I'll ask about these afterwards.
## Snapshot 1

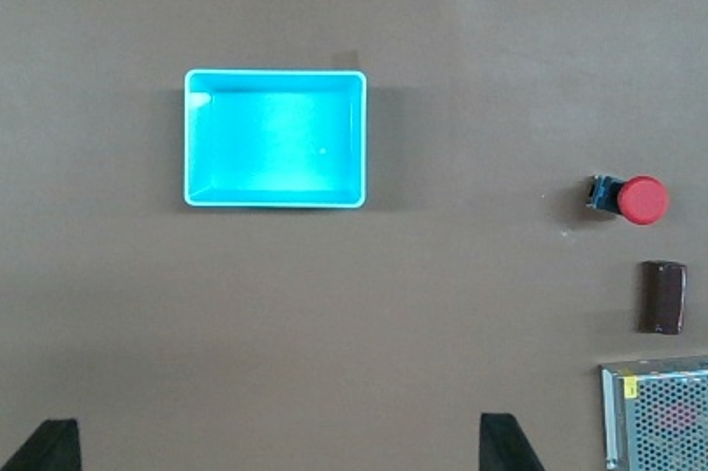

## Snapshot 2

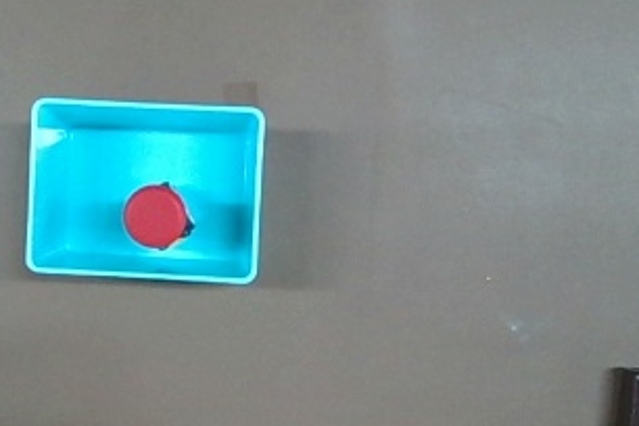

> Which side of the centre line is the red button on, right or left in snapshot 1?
right
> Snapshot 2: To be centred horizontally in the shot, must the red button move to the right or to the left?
right
